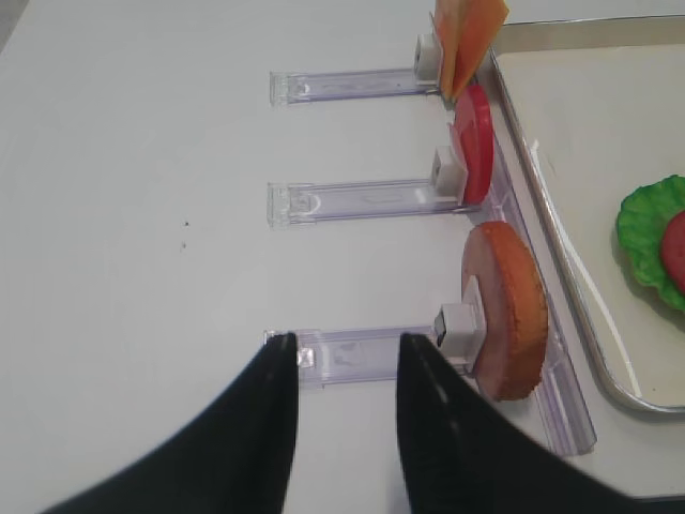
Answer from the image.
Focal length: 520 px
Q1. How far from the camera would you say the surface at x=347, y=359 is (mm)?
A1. I'd estimate 325 mm.

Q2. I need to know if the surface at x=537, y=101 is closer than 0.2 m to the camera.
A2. No

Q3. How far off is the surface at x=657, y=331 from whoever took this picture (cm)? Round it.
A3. The camera is 32 cm from the surface at x=657, y=331.

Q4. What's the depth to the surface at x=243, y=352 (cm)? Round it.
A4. Depth: 33 cm.

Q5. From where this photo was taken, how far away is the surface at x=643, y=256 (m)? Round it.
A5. It's roughly 0.33 m from the lens.

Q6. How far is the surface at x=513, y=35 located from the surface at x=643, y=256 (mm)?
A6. About 238 mm.

